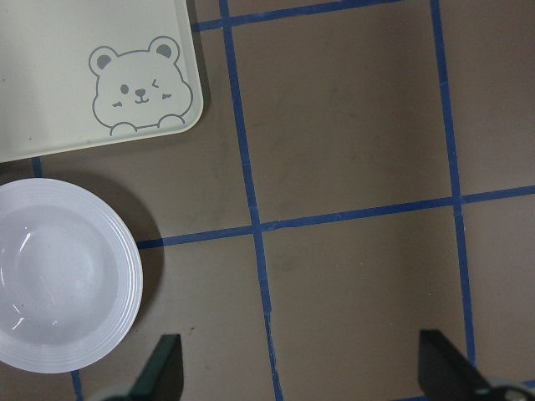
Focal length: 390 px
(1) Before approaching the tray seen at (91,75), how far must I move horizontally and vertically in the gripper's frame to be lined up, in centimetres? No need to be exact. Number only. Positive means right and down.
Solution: (-22, -17)
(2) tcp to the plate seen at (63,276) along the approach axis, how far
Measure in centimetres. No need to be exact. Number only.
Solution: 30
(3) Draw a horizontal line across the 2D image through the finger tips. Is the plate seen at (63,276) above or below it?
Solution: above
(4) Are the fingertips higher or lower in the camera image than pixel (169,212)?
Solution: lower
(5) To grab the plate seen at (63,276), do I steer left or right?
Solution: left
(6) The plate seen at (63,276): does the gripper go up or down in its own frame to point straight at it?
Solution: down
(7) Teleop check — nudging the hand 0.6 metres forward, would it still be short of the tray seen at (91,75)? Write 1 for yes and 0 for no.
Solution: 0
